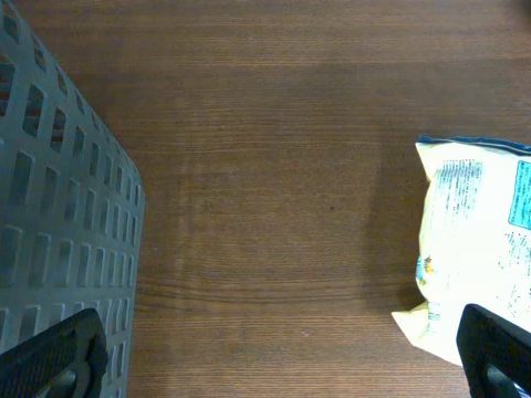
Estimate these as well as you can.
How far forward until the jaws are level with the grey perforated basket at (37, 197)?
94 mm
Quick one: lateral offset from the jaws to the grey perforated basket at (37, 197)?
Left by 127 mm
